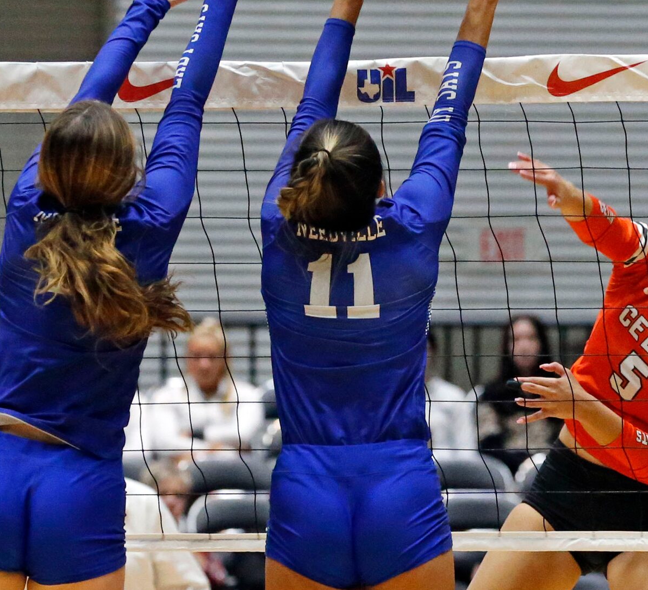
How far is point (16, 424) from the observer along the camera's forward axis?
6853mm

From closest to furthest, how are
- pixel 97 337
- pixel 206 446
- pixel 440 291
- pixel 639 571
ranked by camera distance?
pixel 97 337
pixel 639 571
pixel 206 446
pixel 440 291

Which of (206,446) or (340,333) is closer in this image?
(340,333)

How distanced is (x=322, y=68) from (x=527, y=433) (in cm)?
507

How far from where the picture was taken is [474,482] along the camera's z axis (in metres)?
14.5

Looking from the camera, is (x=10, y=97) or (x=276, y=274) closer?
(x=276, y=274)

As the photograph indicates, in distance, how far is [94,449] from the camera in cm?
691

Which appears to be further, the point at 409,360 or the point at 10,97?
the point at 10,97

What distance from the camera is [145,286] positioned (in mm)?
6828

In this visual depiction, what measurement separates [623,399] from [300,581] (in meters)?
1.89

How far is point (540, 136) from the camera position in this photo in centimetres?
2013

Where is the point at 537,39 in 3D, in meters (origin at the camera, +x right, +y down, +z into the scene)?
(1.52, -1.82, 20.44)

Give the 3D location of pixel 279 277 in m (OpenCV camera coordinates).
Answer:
(-0.11, -0.04, 7.08)

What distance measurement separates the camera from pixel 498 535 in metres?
8.28

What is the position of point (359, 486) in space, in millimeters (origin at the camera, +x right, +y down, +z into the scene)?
(85, 467, 6960)

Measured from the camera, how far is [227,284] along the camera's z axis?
20.2 m

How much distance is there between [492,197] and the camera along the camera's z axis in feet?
66.6

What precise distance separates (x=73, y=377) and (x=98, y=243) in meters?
0.40

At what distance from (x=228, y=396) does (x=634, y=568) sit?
8.05 meters

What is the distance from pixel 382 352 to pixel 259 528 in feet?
13.3

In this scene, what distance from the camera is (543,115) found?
20.0m

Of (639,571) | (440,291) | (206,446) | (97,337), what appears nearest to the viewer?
(97,337)

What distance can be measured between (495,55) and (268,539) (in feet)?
44.2
